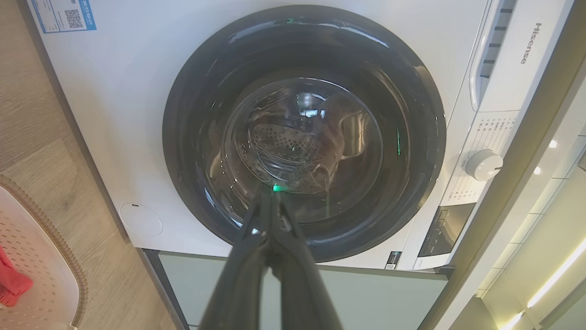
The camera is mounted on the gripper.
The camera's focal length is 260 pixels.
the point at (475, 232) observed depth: 600 millimetres
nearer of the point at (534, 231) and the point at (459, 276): the point at (459, 276)
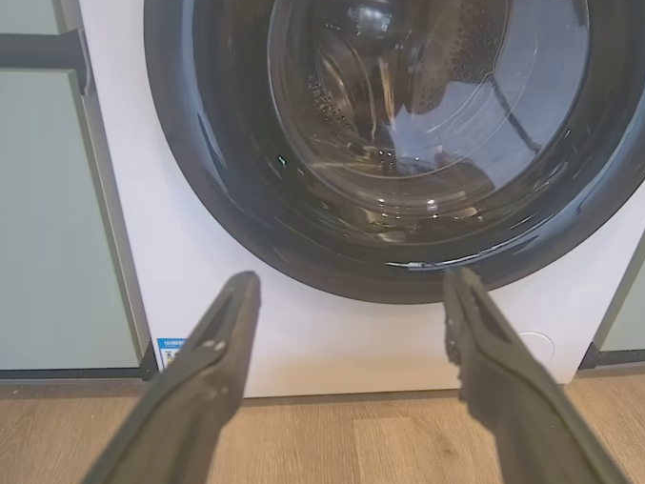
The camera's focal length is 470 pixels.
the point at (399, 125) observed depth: 480 millimetres
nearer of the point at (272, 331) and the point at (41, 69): the point at (41, 69)
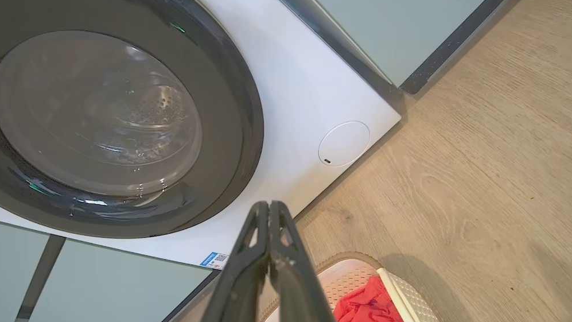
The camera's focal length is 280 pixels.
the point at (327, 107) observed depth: 530 millimetres
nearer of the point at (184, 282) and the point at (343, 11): the point at (343, 11)
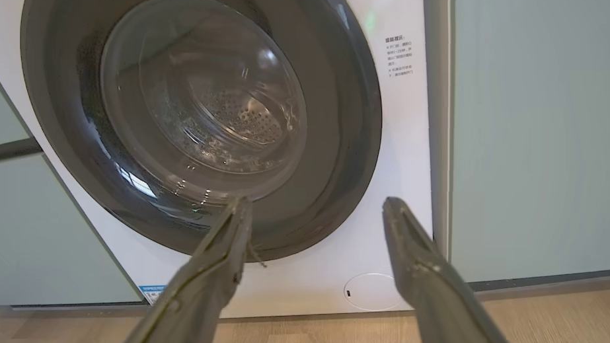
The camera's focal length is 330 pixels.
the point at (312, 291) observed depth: 651 millimetres
